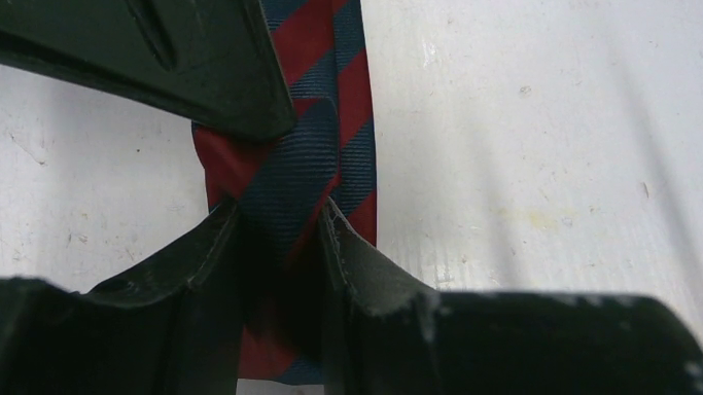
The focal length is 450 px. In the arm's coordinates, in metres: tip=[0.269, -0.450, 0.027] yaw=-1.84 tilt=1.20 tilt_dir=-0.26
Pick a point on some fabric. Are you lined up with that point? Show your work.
Fabric: pixel (280, 176)
Spot straight below the gripper: (282, 204)
Offset right in the picture ≈ 0.001 m
Offset up in the picture ≈ 0.001 m
Picture right, in the arm's axes = (cos(yaw), sin(yaw)) = (cos(-1.84), sin(-1.84)) = (-0.266, -0.964)
Picture up, in the arm's axes = (-sin(yaw), cos(yaw)) = (0.964, -0.266)
Move = offset right × picture right + offset up × picture up = 0.001 × (-0.266, -0.964) + 0.001 × (0.964, -0.266) = (0.001, -0.001) m
New position = tip + move = (0.269, -0.450) + (0.001, -0.001) = (0.270, -0.451) m
Length of the move = √(0.001² + (-0.001)²) = 0.001 m
Lined up (within 0.02 m)? 0.001 < 0.02, so yes
